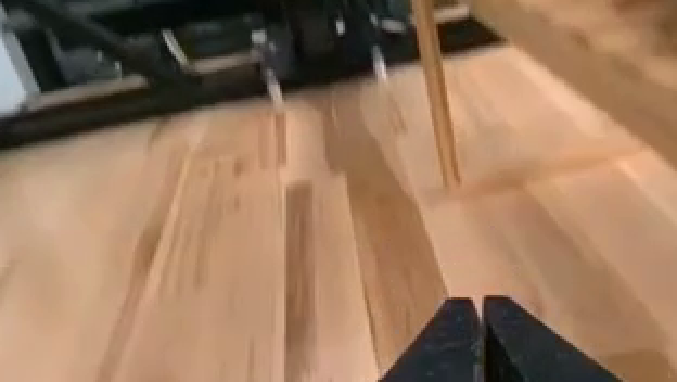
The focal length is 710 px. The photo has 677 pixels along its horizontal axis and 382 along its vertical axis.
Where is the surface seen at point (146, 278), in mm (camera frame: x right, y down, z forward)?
(-120, 56, 459)

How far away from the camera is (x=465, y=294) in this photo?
370 millimetres

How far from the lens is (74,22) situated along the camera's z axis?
2.323 ft

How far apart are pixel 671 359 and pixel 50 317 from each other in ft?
1.153

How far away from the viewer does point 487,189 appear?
0.461 m

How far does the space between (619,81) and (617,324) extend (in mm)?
195

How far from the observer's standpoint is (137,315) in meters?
0.423

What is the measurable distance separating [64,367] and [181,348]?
2.57 inches

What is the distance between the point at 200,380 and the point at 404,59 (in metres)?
0.469

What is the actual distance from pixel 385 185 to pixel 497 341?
16.38 inches

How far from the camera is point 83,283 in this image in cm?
47.1

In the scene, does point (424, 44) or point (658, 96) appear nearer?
point (658, 96)

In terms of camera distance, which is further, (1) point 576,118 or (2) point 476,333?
(1) point 576,118

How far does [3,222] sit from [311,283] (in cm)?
30.6

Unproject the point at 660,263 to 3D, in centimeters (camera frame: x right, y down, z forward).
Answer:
(17.0, 3.8, 35.3)

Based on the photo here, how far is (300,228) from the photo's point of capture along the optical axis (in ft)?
1.552

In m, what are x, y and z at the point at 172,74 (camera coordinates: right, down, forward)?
(-0.165, -0.117, 0.734)

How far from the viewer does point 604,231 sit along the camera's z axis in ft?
1.281

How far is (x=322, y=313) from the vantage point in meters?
0.384

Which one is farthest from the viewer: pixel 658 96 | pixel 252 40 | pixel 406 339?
pixel 252 40

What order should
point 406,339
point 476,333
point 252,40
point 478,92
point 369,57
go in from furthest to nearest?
point 252,40 → point 369,57 → point 478,92 → point 406,339 → point 476,333

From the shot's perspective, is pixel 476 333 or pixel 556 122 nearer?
pixel 476 333

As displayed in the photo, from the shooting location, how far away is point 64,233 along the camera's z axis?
0.545 meters
